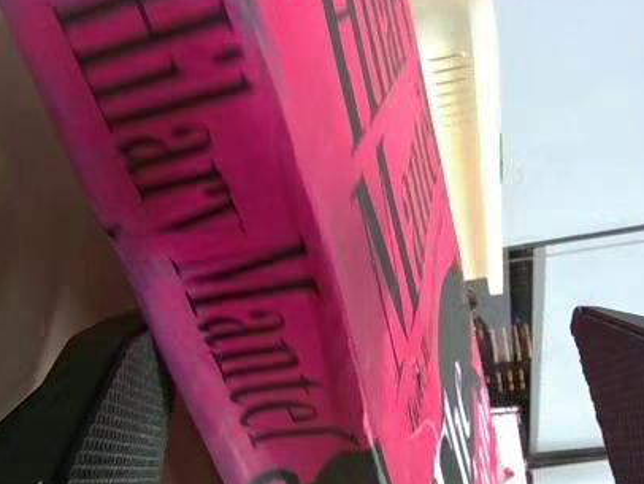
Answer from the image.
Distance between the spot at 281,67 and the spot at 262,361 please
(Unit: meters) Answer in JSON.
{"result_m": 0.037}
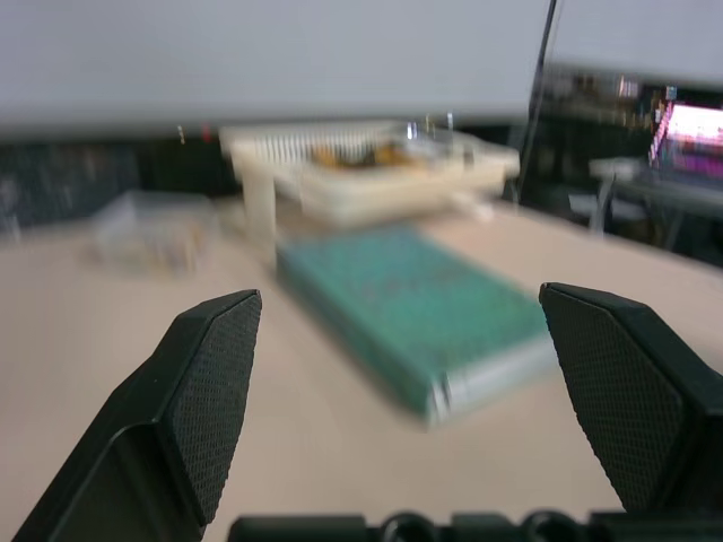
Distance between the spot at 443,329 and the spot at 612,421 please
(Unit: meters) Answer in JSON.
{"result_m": 0.243}
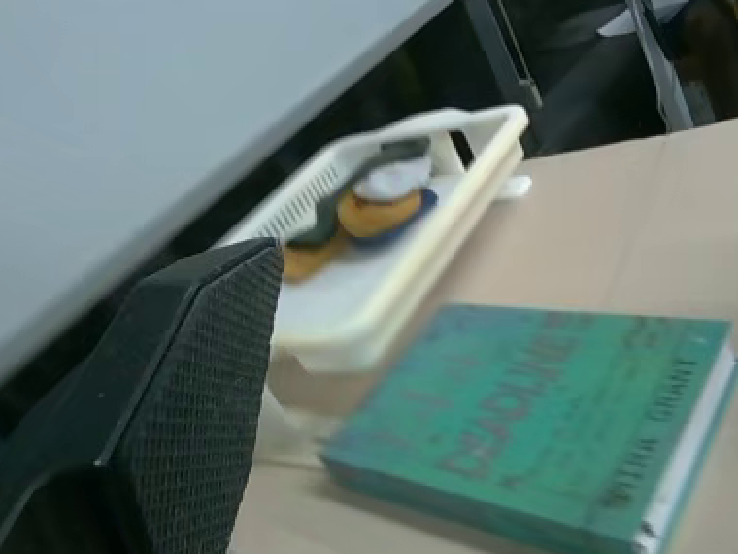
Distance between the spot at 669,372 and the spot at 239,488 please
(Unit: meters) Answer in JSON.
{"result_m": 0.387}
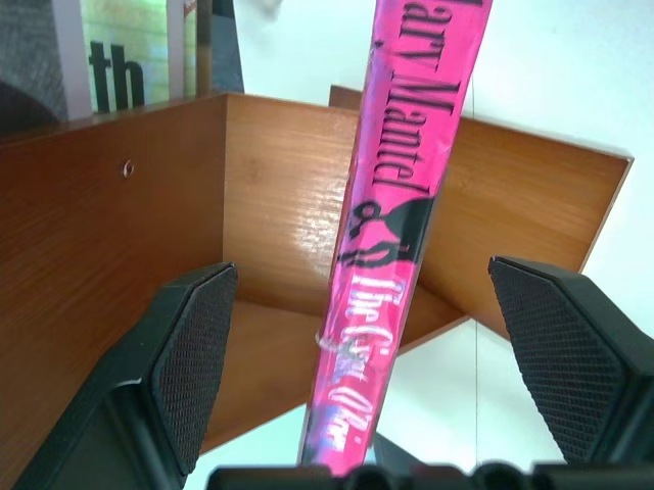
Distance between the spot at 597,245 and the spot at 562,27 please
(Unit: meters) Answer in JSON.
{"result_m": 0.150}
